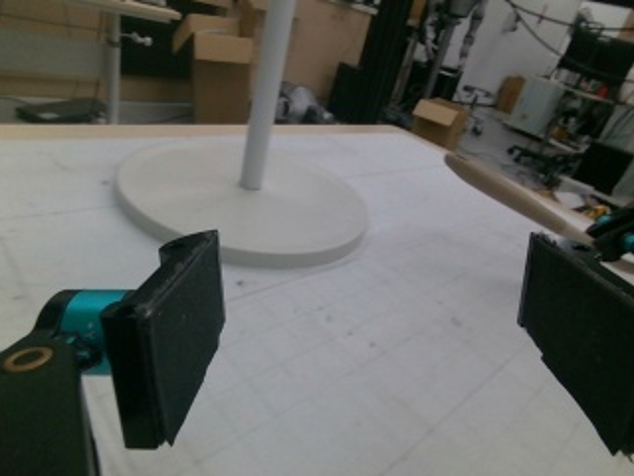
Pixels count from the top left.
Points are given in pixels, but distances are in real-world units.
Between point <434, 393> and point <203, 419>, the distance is 12.0 cm.
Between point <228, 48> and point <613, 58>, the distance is 296.0 cm.
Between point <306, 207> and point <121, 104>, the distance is 248.8 cm.
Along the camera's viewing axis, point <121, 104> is 247.4 cm out.
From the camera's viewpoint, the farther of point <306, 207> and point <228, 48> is point <228, 48>.
